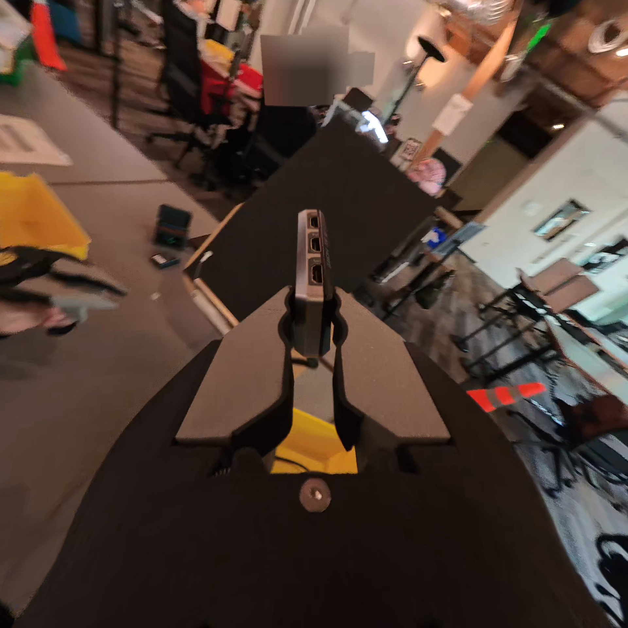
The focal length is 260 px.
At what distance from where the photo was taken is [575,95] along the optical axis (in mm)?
4690

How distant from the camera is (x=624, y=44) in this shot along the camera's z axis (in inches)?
134.06

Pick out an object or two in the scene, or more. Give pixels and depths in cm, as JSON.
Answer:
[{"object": "grey hdmi switch", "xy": [312, 271], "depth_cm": 13.1}]

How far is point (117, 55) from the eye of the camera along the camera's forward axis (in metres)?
1.529

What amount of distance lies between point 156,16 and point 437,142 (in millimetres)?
3783

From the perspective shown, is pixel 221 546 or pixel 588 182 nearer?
pixel 221 546

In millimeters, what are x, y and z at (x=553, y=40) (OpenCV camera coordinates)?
(3742, -4273, 4115)

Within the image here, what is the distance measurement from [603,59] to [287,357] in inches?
267.10

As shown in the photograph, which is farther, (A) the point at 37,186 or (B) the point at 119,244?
(B) the point at 119,244

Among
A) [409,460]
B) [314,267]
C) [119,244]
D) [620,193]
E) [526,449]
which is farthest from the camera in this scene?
[620,193]

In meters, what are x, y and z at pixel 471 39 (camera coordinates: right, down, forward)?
(2.805, -4.881, 4.684)

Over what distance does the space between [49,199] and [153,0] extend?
7.106m

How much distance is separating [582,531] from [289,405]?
3223 millimetres

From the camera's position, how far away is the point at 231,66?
1918 mm

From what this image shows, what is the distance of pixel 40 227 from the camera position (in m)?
0.553

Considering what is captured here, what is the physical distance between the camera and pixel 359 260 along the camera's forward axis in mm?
501

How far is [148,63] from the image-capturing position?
13.038 feet

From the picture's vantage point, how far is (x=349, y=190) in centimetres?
52.0
